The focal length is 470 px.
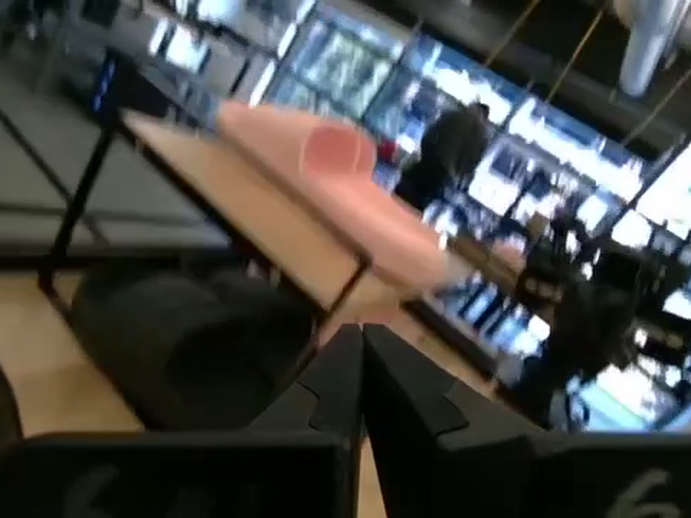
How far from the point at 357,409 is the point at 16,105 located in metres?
3.25

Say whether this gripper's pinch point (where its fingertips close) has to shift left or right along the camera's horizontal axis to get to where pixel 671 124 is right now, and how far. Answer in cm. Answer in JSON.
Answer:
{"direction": "right", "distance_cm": 247.3}

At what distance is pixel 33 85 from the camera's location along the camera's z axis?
297.9 centimetres

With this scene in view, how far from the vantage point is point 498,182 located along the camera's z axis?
13.418 feet

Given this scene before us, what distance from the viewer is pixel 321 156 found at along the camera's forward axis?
395 mm

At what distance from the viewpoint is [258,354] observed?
0.39m

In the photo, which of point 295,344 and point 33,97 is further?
point 33,97

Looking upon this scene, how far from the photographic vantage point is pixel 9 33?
350.5 cm

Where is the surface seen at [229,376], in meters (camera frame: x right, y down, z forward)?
(-0.087, 0.088, 0.346)

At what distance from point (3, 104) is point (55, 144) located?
1.330 ft

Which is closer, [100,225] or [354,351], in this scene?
[354,351]

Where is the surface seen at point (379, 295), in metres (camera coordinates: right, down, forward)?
(0.022, 0.024, 0.311)

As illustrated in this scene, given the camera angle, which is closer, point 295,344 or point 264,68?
point 295,344

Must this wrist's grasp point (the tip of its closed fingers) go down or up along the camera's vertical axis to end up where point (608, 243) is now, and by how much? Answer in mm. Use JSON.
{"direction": "up", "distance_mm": 39}

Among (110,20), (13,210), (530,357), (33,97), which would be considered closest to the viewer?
(530,357)

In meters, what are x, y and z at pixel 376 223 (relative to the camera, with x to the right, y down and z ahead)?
(0.023, -0.027, 0.356)

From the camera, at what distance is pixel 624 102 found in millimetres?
3756

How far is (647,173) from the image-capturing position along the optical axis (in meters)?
3.74

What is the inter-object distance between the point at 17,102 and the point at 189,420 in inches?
122.34

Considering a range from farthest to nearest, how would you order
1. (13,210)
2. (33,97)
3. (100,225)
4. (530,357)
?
1. (33,97)
2. (13,210)
3. (530,357)
4. (100,225)

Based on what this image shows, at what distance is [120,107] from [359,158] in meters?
3.65

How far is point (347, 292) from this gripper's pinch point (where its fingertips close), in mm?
169

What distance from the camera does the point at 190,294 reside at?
354 millimetres

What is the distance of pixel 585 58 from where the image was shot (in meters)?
3.84

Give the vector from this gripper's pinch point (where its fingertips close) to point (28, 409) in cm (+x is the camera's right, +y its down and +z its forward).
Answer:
(-18.4, 6.5, 14.2)

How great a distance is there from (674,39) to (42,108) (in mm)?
4130

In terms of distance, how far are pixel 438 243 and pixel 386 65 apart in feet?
15.06
